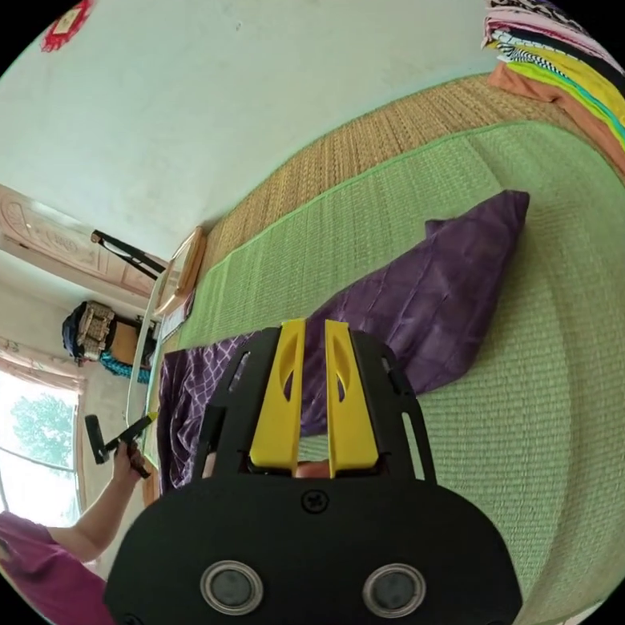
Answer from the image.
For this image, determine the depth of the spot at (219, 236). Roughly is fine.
73 centimetres

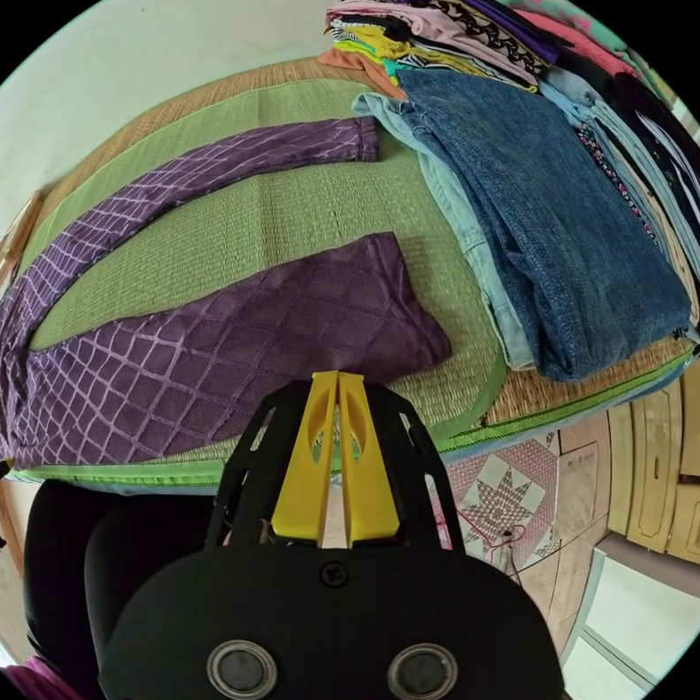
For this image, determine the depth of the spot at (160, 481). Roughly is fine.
16 centimetres

